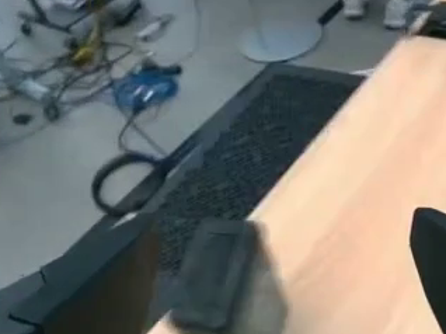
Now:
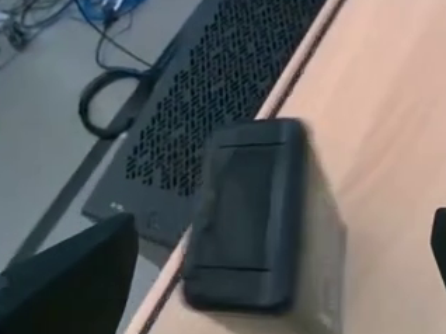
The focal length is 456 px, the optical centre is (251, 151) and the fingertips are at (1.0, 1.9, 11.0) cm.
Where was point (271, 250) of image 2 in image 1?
[223, 298]
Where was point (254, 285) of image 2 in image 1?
[208, 315]
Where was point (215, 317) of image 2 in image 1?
out of view
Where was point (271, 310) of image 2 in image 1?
[216, 331]
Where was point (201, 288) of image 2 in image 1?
[179, 315]
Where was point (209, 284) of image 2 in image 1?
[184, 313]
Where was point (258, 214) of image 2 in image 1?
[220, 277]
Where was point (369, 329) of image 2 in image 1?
out of view
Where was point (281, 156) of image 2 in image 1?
[239, 242]
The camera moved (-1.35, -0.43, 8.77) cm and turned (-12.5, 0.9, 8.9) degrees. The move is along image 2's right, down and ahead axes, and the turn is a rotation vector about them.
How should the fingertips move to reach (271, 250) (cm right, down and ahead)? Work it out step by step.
Same point in image 1: (223, 298)
Lens distortion: small
Corrected for the turn = (223, 298) rotated by (12.5, -0.9, -8.9) degrees = (232, 197)
Parallax in y = 197 − 250 = -53 px
Pixels from centre = 197 − 151 = 46 px
Depth = (focal length × move down − pixels from centre × move ahead) / parallax = (456 × (-0.43) − 46 × 8.77) / (-53) = (-196.08 − 403.42) / (-53) = -599.5 / (-53) = 11.3 cm
Right of the camera = (x − centre x) × depth / focal length = (271 − 251) × 11.3 / 456 = 0.5 cm
Down from the camera = (y − centre y) × depth / focal length = (250 − 151) × 11.3 / 456 = 2.5 cm
Offset = (right, down, depth) − fingertips = (0.5, 2.5, 11.3) − (1.0, 1.9, 11.0) = (-0.5, 0.6, 0.3) cm
Is that point where the fingertips would close? yes
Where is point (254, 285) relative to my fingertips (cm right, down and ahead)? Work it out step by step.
Same point in image 1: (208, 315)
Lens distortion: small
Corrected for the turn = (208, 315) rotated by (12.5, -0.9, -8.9) degrees = (220, 215)
Parallax in y = 215 − 285 = -70 px
Pixels from centre = 215 − 151 = 64 px
Depth = (focal length × move down − pixels from centre × move ahead) / parallax = (456 × (-0.43) − 64 × 8.77) / (-70) = (-196.08 − 561.28) / (-70) = -757.36 / (-70) = 10.8 cm
Right of the camera = (x − centre x) × depth / focal length = (254 − 251) × 10.8 / 456 = 0.1 cm
Down from the camera = (y − centre y) × depth / focal length = (285 − 151) × 10.8 / 456 = 3.2 cm
Offset = (right, down, depth) − fingertips = (0.1, 3.2, 10.8) − (1.0, 1.9, 11.0) = (-0.9, 1.3, -0.2) cm
Is that point where the fingertips would close? maybe
